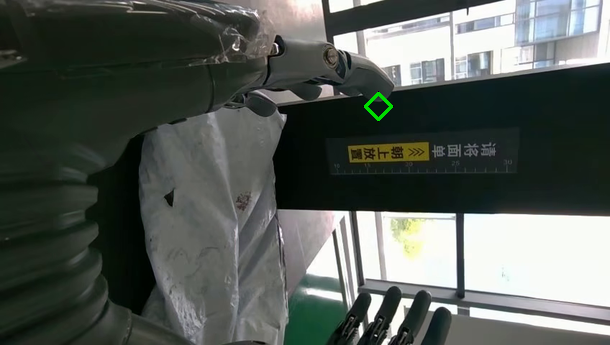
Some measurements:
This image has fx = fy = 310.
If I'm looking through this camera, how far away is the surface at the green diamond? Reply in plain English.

The surface at the green diamond has a depth from the camera of 342 mm.

